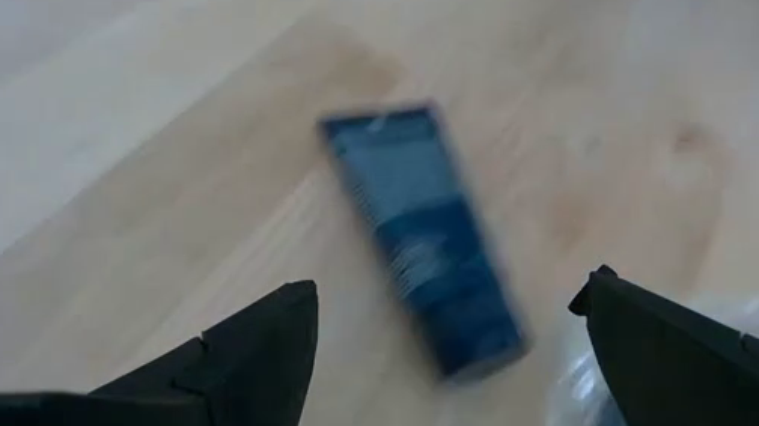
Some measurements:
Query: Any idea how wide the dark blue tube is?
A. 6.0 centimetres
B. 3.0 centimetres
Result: B
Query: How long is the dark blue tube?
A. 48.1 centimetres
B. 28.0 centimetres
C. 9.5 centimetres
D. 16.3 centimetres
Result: C
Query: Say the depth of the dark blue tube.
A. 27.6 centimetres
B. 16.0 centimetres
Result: B
